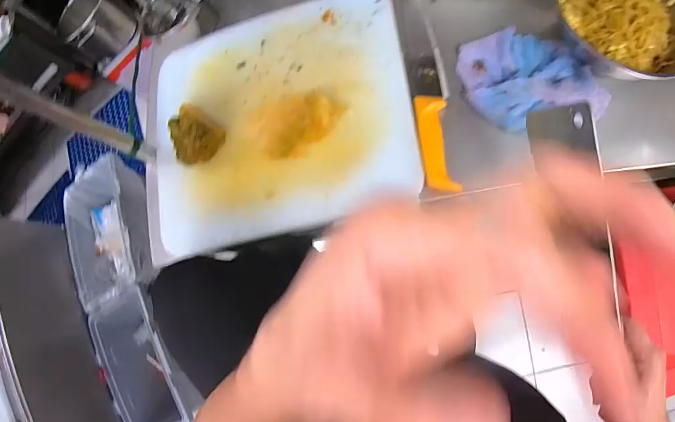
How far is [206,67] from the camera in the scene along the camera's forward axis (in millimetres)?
617

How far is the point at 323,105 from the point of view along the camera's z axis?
54.6 cm

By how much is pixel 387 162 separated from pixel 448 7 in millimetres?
275

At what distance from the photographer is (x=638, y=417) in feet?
0.902

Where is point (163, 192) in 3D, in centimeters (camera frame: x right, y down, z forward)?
(-27.1, -3.5, 60.0)

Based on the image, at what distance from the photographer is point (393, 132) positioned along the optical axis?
52.9 cm

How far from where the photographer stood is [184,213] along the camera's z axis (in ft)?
1.905

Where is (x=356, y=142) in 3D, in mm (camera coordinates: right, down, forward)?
(23, -87, 533)

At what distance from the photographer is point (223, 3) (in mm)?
678

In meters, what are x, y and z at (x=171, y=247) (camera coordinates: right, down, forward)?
(-0.252, 0.046, 0.584)

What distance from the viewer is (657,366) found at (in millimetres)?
275

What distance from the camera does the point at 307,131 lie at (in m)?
0.546

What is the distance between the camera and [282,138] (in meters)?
0.553

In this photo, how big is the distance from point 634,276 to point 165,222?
0.903 meters
